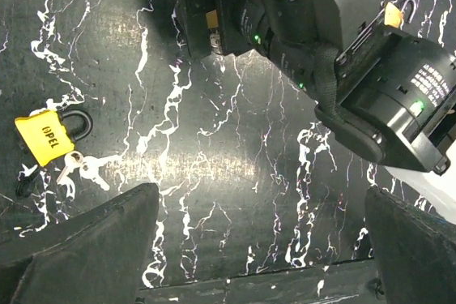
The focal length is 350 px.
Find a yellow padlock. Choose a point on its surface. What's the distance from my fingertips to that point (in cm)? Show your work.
Where the fingertips would meet: at (259, 191), depth ≈ 14.9 cm
Yellow padlock: at (48, 139), depth ≈ 33.5 cm
Ahead = object depth - fingertip depth = 33.5 - 14.9 = 18.6 cm
Right of the fingertips ≈ -20.7 cm
Down from the fingertips ≈ -2.8 cm
Total distance = √(ahead² + right² + down²) = √(18.6² + (-20.7)² + (-2.8)²) = 28.0 cm
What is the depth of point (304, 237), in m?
0.537
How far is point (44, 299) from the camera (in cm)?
7.3
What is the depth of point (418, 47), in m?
0.221
